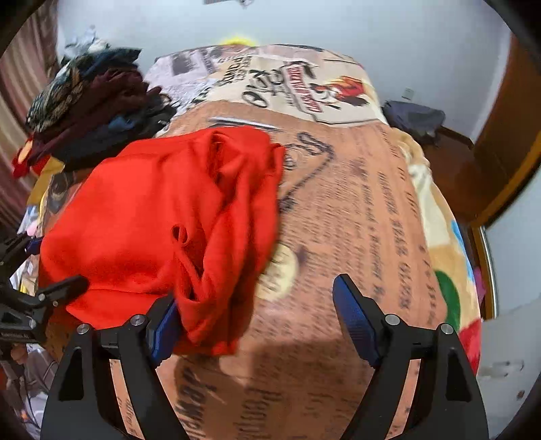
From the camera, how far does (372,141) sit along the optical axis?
0.255 m

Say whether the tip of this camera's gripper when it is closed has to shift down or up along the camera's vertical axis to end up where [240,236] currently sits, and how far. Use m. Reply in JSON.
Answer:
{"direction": "up", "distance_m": 0.029}

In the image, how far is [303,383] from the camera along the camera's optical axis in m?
0.097

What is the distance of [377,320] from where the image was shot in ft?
0.228

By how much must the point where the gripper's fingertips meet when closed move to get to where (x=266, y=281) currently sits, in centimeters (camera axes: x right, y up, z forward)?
(0.1, -0.1, 0.2)

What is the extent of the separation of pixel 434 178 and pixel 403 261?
124.6 cm

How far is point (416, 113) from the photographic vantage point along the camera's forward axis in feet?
3.008

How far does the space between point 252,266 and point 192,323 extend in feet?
0.183

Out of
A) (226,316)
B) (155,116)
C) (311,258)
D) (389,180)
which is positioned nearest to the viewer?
(226,316)

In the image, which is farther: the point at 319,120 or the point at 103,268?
the point at 319,120

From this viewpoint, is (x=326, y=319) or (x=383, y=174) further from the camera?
(x=383, y=174)

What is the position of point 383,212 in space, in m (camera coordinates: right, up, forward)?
(0.108, 0.011, 0.164)

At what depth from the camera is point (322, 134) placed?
325 millimetres

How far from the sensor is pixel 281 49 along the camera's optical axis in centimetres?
49.0

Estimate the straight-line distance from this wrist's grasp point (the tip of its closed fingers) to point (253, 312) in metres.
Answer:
0.021

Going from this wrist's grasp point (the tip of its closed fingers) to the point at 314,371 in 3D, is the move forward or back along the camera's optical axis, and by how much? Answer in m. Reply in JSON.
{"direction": "back", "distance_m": 0.030}

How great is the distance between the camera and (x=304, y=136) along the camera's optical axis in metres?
0.320

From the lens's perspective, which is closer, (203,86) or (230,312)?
(230,312)

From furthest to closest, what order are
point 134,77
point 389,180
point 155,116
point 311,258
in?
point 155,116
point 134,77
point 389,180
point 311,258

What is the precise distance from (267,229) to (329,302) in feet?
0.212

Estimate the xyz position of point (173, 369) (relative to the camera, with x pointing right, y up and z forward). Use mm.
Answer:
(-60, -97, 104)

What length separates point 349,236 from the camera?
0.150m

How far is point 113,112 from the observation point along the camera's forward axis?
0.252 meters

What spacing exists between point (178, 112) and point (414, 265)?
48.5cm

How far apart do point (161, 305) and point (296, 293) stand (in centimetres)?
8.0

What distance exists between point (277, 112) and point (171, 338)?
0.381 m

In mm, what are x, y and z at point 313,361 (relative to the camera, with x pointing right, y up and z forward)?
(30, -82, 102)
